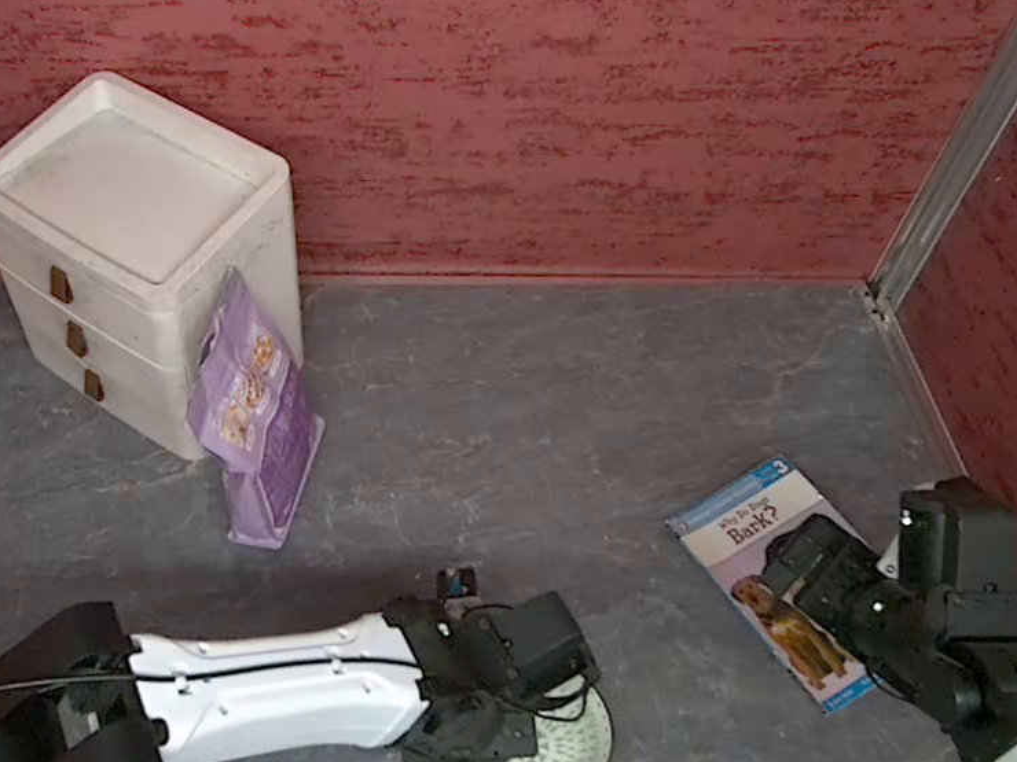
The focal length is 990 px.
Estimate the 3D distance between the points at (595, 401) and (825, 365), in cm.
28.0
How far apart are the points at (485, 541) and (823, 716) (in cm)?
34.1
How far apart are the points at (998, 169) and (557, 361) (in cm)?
50.9
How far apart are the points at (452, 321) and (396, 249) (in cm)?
12.2
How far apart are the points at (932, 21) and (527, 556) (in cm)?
67.2
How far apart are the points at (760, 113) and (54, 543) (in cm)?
87.5
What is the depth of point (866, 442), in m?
1.089
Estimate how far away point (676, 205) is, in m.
1.183
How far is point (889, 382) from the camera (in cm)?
115.5
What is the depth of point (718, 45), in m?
1.016
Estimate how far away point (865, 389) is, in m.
1.142
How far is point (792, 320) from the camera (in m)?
1.205
